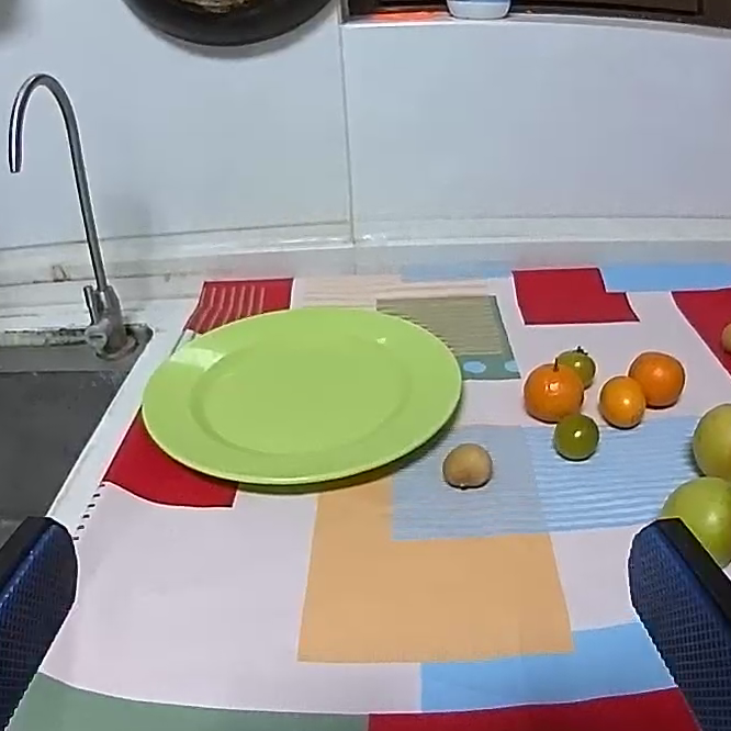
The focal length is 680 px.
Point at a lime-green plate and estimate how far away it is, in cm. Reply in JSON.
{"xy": [295, 395], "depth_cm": 48.2}
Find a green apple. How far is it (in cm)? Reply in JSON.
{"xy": [729, 445], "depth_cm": 34.7}
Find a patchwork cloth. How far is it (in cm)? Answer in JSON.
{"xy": [388, 717], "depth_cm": 25.6}
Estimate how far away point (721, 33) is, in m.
0.550
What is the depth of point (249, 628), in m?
0.303
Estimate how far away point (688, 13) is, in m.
0.588
